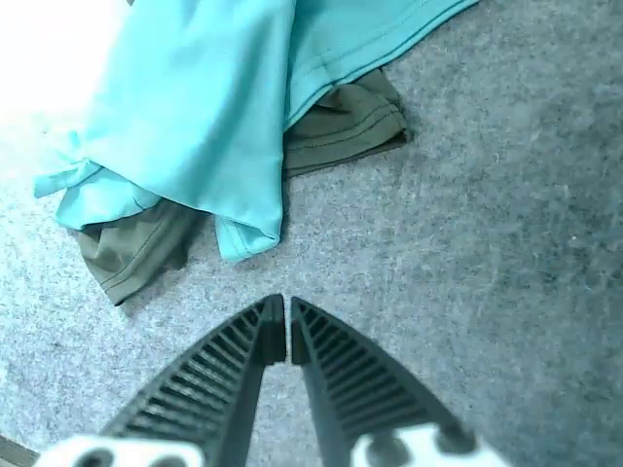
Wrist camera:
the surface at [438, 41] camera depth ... 0.260 meters
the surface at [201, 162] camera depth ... 0.255 meters
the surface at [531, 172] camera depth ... 0.239 meters
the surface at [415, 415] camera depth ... 0.083 meters
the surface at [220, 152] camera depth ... 0.257 meters
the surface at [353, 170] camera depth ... 0.267 meters
